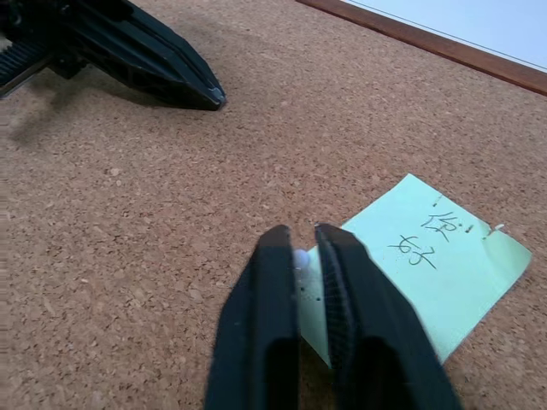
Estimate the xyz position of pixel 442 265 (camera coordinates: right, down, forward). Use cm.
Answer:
(5.8, 2.0, 11.2)

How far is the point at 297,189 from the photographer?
5.23 inches

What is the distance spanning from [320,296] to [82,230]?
88mm

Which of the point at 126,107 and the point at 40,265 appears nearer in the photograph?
the point at 40,265

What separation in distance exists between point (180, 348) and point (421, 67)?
186mm

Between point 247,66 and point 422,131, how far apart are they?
0.10 metres

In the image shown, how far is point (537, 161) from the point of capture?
14.1cm

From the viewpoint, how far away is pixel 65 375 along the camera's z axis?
0.09 m

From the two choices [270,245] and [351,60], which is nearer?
[270,245]

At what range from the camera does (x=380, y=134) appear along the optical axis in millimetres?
152

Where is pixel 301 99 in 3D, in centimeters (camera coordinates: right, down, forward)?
(1.7, -5.3, 16.8)

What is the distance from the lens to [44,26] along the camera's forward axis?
0.14 metres

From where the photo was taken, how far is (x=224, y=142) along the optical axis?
0.491ft

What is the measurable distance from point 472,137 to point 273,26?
13.9 cm

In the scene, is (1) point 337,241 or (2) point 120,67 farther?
(2) point 120,67

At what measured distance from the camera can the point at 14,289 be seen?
0.11 m

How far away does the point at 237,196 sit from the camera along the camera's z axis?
0.430ft
